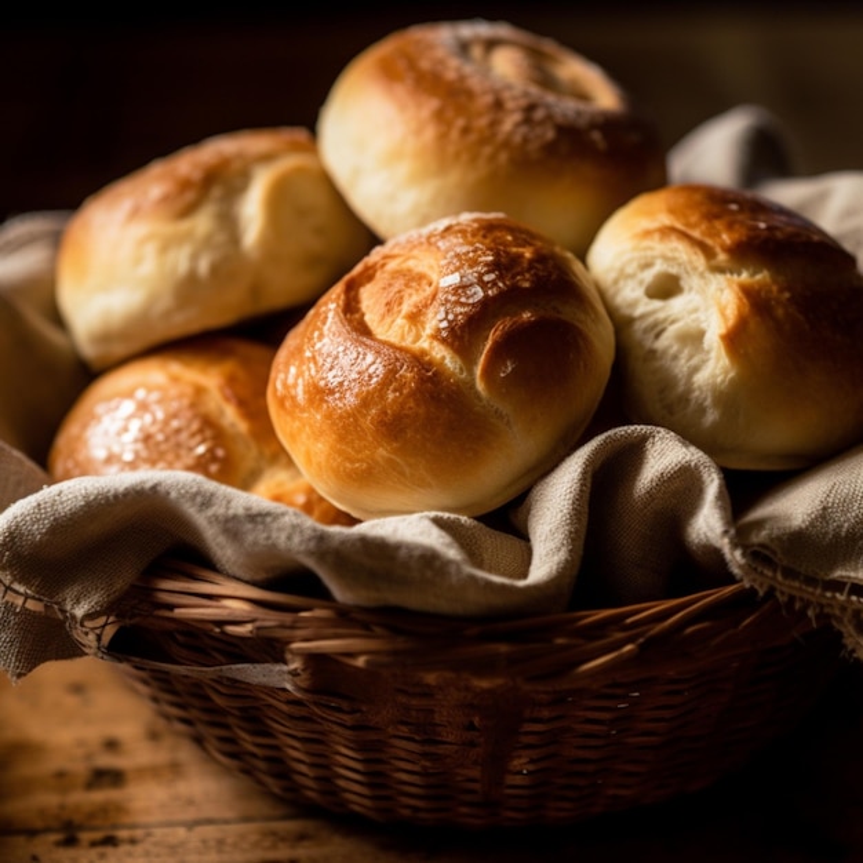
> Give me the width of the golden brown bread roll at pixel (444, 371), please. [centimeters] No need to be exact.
Just about 8 centimeters.
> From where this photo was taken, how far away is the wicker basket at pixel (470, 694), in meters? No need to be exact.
Its depth is about 0.37 meters.
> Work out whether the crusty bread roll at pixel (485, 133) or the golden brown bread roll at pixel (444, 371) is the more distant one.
I think the crusty bread roll.
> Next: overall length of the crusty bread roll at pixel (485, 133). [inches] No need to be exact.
Around 4 inches, longest side.
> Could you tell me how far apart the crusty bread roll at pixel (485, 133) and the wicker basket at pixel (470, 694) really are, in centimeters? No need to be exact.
Around 17 centimeters.
